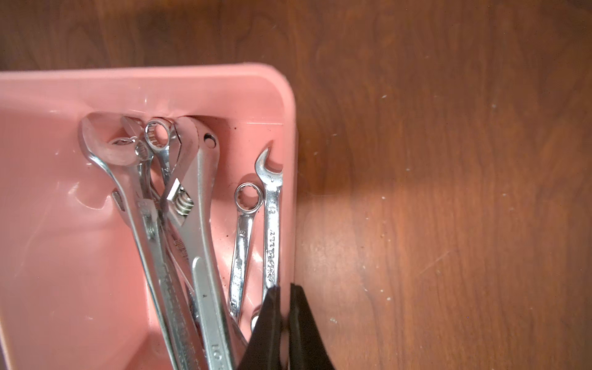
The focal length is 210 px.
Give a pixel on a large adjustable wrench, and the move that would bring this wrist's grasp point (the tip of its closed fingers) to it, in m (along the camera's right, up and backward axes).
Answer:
[200,205], offset (-0.054, 0.038, -0.029)

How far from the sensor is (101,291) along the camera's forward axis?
151 mm

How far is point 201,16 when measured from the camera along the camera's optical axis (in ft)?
0.48

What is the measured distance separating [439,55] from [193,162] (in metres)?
0.17

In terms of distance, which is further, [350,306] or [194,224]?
[350,306]

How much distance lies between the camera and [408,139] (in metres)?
0.14

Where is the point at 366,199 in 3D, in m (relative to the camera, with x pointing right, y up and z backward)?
(0.055, -0.011, -0.147)

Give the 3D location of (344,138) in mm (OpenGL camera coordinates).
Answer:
(38, 29, -143)

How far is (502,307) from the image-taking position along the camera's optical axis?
0.476 ft

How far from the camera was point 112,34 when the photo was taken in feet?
0.52

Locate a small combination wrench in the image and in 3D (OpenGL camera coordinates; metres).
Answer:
(272, 224), at (-0.013, -0.028, -0.153)

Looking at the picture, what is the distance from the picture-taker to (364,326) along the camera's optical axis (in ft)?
0.54

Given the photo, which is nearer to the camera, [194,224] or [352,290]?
[194,224]

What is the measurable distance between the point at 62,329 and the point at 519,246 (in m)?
0.29

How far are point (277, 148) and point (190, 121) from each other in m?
0.06

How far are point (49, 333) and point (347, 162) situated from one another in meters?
0.21

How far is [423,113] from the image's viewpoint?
13.4 centimetres

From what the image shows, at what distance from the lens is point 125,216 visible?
0.15 m

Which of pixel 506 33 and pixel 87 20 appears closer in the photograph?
pixel 506 33
